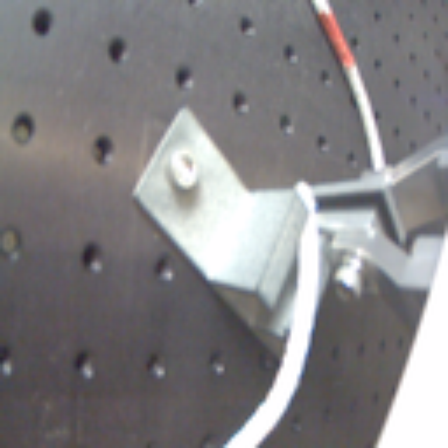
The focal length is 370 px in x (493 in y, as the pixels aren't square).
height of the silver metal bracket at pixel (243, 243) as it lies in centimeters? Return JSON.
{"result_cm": 2.7}
